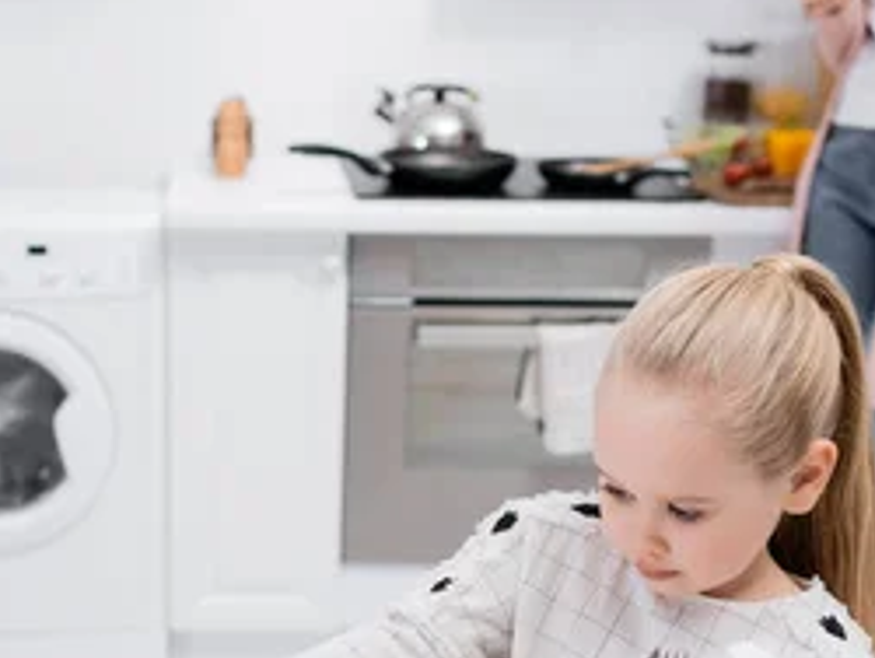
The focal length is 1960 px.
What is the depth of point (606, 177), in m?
3.23
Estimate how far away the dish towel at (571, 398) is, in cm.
316.2
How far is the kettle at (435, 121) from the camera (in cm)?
334.2
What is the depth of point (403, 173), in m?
3.23
